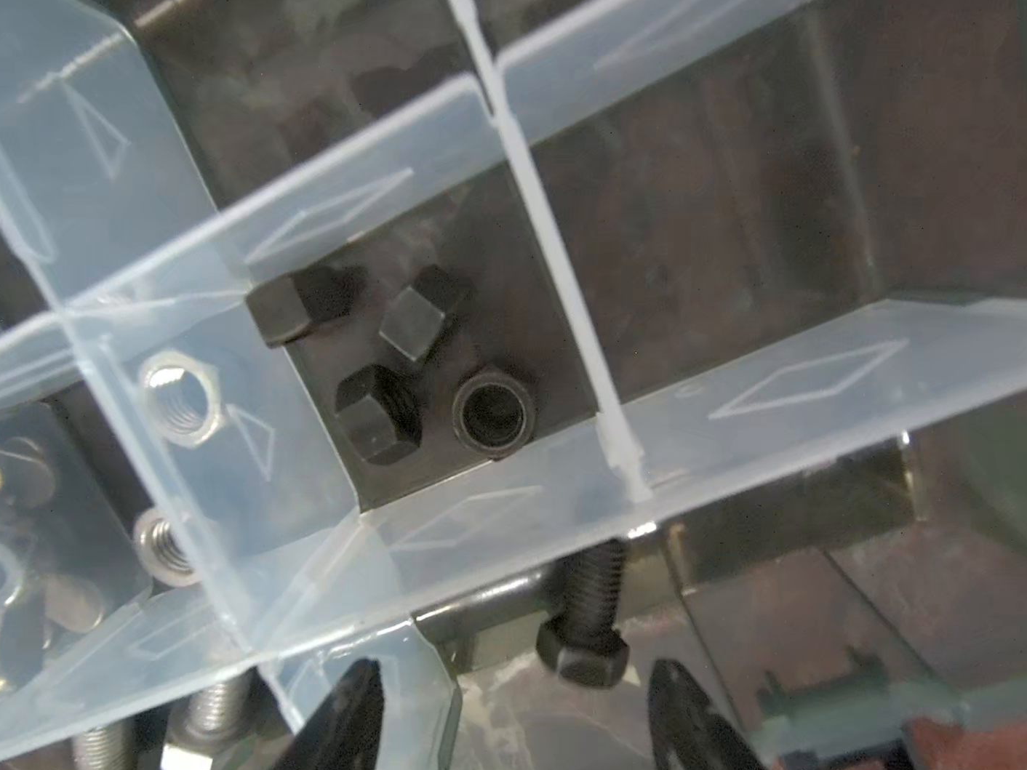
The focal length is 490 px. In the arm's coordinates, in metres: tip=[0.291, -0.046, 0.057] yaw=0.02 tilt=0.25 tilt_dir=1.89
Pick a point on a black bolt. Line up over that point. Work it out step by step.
Black bolt: pixel (581, 621)
Where the gripper would land: (529, 547)
Gap right in the picture ≈ 0.015 m
Gap up in the picture ≈ -0.008 m
Picture right, in the arm's axes = (cos(yaw), sin(yaw)) = (cos(0.02), sin(0.02)) = (1.000, 0.020)
Picture up, in the arm's axes = (-sin(yaw), cos(yaw)) = (-0.020, 1.000)
Move = gap right · picture right + gap up · picture up = 0.015 · (1.000, 0.020) + (-0.008) · (-0.020, 1.000) = (0.015, -0.008) m
Goal = tip + move = (0.291, -0.046) + (0.015, -0.008) = (0.306, -0.054) m
Length of the move = √(0.015² + (-0.008)²) = 0.017 m
Already lined up (within 0.02 m)? 0.017 < 0.02, so yes
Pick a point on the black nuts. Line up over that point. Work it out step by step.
Black nuts: pixel (417, 323)
Where the gripper would land: (529, 547)
Gap right in the picture ≈ -0.024 m
Gap up in the picture ≈ 0.061 m
Picture right, in the arm's axes = (cos(yaw), sin(yaw)) = (cos(0.02), sin(0.02)) = (1.000, 0.020)
Picture up, in the arm's axes = (-sin(yaw), cos(yaw)) = (-0.020, 1.000)
Move = gap right · picture right + gap up · picture up = -0.024 · (1.000, 0.020) + 0.061 · (-0.020, 1.000) = (-0.025, 0.061) m
Goal = tip + move = (0.291, -0.046) + (-0.025, 0.061) = (0.266, 0.015) m
Length of the move = √((-0.025)² + 0.061²) = 0.066 m
Already lined up (within 0.02 m)? 0.066 ≥ 0.02, so no
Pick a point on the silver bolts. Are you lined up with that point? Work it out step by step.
Silver bolts: pixel (207, 726)
Where the gripper would land: (529, 547)
Gap right in the picture ≈ -0.092 m
Gap up in the picture ≈ -0.048 m
Picture right, in the arm's axes = (cos(yaw), sin(yaw)) = (cos(0.02), sin(0.02)) = (1.000, 0.020)
Picture up, in the arm's axes = (-sin(yaw), cos(yaw)) = (-0.020, 1.000)
Move = gap right · picture right + gap up · picture up = -0.092 · (1.000, 0.020) + (-0.048) · (-0.020, 1.000) = (-0.091, -0.050) m
Goal = tip + move = (0.291, -0.046) + (-0.091, -0.050) = (0.200, -0.096) m
Length of the move = √((-0.091)² + (-0.050)²) = 0.104 m
Lined up (within 0.02 m)? 0.104 ≥ 0.02, so no
